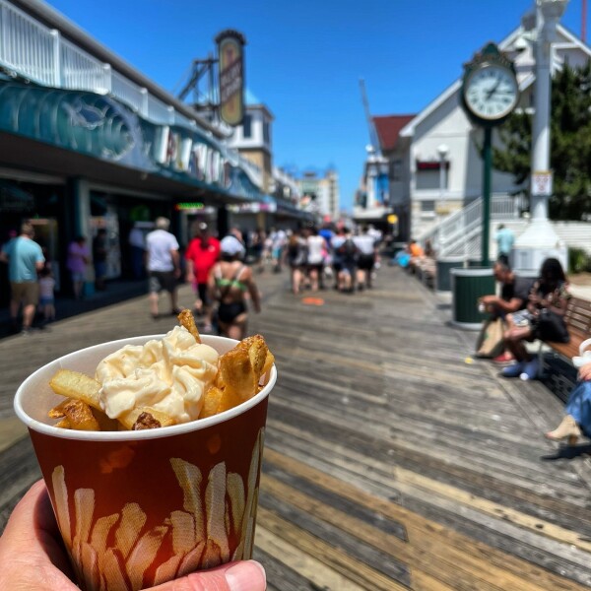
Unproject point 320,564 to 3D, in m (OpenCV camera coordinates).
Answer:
(0.13, 1.38, 2.47)

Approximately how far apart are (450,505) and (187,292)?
1208 cm

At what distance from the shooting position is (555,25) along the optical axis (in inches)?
376

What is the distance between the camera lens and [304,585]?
234 cm

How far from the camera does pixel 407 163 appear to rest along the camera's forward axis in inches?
1270

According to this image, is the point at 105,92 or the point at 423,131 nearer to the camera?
the point at 105,92

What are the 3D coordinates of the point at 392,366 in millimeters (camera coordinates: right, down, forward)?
(1203, 885, 5969)

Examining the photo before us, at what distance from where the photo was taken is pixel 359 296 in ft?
40.1

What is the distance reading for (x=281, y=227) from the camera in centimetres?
5775

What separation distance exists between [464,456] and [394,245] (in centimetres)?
2699

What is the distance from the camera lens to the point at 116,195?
16422 millimetres

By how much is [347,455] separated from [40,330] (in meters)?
6.77

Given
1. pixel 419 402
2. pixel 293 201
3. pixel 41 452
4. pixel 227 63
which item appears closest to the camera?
pixel 41 452

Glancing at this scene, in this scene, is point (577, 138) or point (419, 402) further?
point (577, 138)

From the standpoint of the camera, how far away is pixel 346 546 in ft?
8.54

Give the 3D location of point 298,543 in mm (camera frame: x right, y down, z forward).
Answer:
(19, 1358, 2641)

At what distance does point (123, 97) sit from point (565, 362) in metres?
10.6

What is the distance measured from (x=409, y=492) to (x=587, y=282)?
47.3 ft

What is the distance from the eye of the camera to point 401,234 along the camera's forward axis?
36.5 m

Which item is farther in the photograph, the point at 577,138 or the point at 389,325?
the point at 577,138

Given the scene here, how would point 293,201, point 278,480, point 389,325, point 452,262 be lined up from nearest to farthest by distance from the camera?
point 278,480 < point 389,325 < point 452,262 < point 293,201

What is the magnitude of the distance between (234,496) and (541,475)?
3023mm

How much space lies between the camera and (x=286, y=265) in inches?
948
